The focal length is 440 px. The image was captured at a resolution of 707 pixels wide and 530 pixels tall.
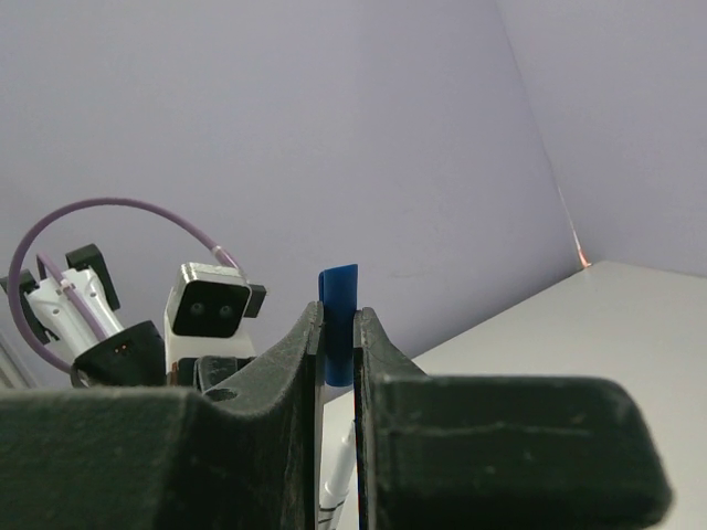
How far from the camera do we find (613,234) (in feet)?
2.642

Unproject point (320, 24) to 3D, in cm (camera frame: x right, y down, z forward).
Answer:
(-6.9, -39.7, 72.1)

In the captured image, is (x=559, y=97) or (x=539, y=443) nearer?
(x=539, y=443)

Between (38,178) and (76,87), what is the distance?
0.150m

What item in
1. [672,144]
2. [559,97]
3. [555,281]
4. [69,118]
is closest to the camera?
[672,144]

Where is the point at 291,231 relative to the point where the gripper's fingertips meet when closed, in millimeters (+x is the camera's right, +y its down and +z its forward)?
(-122, -71, 615)

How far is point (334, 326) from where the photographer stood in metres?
0.143

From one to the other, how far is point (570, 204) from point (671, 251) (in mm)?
220

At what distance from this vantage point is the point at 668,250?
0.705 m

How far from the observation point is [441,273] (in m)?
0.848

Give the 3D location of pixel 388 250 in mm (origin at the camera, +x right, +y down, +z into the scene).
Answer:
(49, -22, 815)

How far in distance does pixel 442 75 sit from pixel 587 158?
302 mm

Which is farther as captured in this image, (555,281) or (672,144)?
(555,281)

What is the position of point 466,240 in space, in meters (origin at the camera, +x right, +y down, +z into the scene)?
(0.205, -0.043, 0.851)

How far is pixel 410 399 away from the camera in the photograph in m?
0.034

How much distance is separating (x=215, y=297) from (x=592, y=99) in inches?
27.86

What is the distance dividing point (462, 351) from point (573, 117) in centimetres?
45.8

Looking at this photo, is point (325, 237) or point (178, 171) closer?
point (178, 171)

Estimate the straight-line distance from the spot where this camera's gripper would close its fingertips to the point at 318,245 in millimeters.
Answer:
638

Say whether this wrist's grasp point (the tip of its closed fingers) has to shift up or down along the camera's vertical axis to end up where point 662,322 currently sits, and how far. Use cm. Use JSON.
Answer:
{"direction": "down", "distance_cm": 7.0}

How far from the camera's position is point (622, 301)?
702 mm

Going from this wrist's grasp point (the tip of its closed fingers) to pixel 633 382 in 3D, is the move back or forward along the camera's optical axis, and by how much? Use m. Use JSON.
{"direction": "forward", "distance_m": 0.377}

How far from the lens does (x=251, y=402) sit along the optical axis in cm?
6.9

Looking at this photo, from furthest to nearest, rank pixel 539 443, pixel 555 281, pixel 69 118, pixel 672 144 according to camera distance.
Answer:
pixel 555 281
pixel 69 118
pixel 672 144
pixel 539 443

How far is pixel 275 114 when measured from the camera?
2.383 feet

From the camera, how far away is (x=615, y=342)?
2.005 ft

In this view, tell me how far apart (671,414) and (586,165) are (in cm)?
48.0
